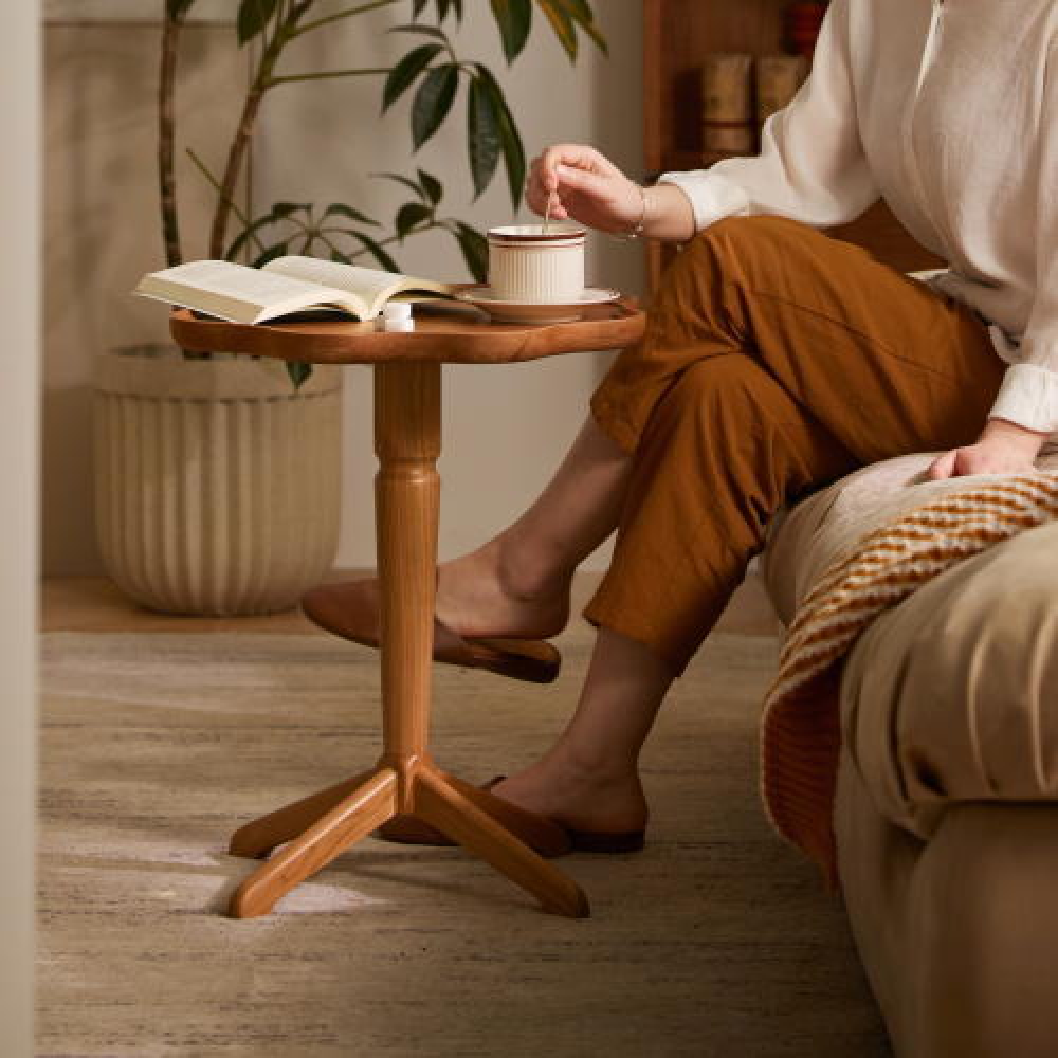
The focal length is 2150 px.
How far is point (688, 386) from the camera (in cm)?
194.3
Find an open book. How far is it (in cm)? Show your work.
Location: (282, 286)
Opposite edges: (134, 290), (455, 290)
Apparent span = 455 - 134 = 321 px
Actual span ≈ 27.0 cm
Depth = focal length × actual span / apparent span = 2150 × 27.0 / 321 = 180.8 cm
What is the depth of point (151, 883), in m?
1.95
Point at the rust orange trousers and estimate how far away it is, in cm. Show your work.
Location: (767, 409)
Opposite edges: (585, 612), (898, 274)
Apparent span = √((898 - 585)² + (612 - 274)²) = 461 px
Actual span ≈ 41.9 cm
Depth = focal length × actual span / apparent span = 2150 × 41.9 / 461 = 195.4 cm
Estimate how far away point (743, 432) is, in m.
1.93
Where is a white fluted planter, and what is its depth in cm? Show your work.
Location: (214, 479)
Opposite edges: (149, 345), (278, 608)
Apparent span = √((278 - 149)² + (608 - 345)²) = 293 px
Actual span ≈ 38.5 cm
Depth = focal length × actual span / apparent span = 2150 × 38.5 / 293 = 282.5 cm
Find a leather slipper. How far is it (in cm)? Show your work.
Location: (576, 838)
Opposite edges: (384, 824), (644, 841)
Apparent span = √((644 - 384)² + (841 - 824)²) = 261 px
Actual span ≈ 24.8 cm
Depth = focal length × actual span / apparent span = 2150 × 24.8 / 261 = 204.3 cm
